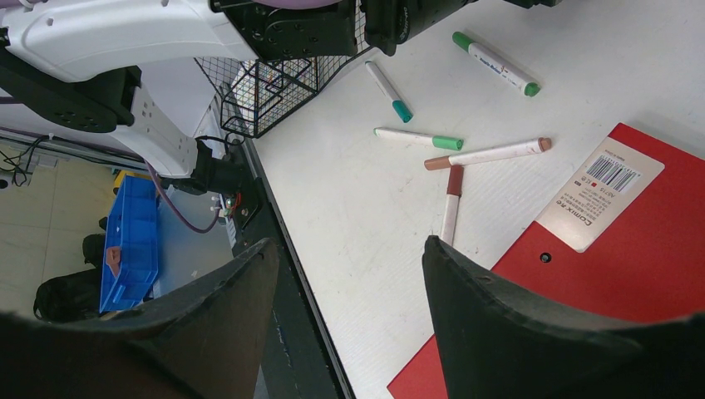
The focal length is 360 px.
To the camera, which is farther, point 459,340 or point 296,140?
point 296,140

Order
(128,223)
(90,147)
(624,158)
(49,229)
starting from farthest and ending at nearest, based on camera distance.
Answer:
(49,229)
(128,223)
(90,147)
(624,158)

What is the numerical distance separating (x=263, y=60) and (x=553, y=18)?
26.8 centimetres

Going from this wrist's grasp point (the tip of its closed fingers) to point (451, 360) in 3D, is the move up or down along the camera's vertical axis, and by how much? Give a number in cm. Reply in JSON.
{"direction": "down", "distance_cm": 2.9}

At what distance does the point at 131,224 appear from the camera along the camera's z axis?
3.067 feet

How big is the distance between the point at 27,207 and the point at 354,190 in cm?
325.1

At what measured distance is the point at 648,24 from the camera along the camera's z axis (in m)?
0.276

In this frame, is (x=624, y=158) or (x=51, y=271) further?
(x=51, y=271)

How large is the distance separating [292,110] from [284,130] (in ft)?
0.120

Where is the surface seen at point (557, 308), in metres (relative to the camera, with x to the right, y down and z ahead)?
(0.043, 0.023, 0.076)

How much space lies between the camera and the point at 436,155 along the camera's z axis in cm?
39.0

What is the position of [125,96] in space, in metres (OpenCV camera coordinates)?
(-0.244, -0.114, 0.381)

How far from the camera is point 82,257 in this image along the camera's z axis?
103.91 inches

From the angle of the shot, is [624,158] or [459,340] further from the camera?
[624,158]

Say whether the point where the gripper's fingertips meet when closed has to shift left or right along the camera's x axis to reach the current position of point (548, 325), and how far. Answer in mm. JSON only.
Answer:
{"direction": "right", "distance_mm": 34}

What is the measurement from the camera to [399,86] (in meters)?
0.448

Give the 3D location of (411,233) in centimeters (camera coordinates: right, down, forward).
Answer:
(6.4, 3.4, 39.2)

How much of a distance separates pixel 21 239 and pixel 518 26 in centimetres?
324.0

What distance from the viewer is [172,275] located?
841 mm

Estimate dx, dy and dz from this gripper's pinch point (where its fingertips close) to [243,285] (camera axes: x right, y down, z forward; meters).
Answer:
(-0.030, 0.006, -0.047)

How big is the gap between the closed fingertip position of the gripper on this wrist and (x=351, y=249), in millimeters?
305

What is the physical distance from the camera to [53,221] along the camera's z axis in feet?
8.808

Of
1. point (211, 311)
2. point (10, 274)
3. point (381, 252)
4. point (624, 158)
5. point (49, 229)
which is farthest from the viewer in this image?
point (49, 229)

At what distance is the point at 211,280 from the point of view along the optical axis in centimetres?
9.7

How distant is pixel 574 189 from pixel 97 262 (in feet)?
10.233

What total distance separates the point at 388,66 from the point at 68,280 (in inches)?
104.94

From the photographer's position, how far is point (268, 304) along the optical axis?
5.21 inches
